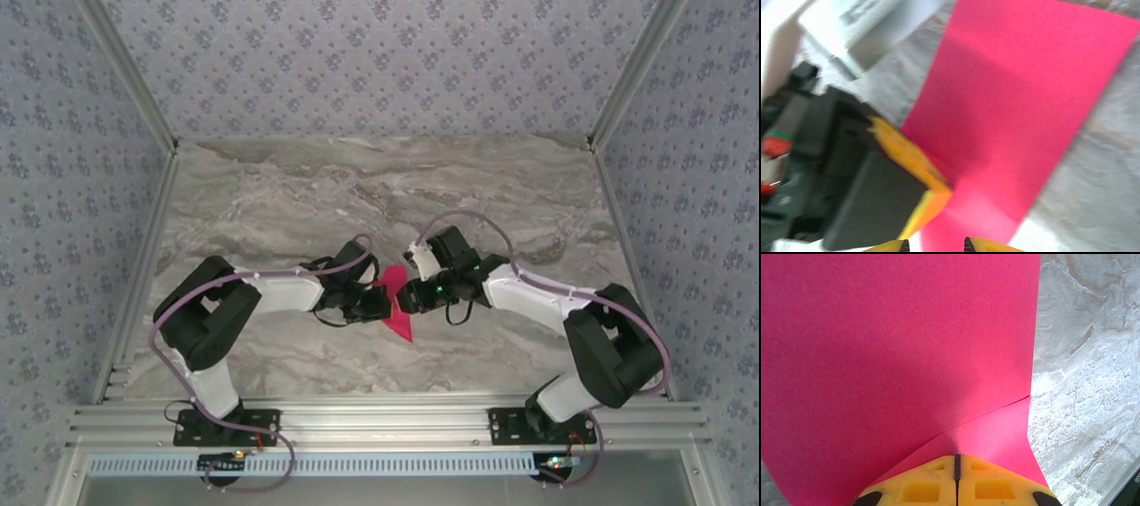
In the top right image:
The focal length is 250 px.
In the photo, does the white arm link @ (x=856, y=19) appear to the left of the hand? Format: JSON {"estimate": true}
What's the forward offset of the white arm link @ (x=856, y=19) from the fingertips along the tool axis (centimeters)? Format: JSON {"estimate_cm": 1.8}
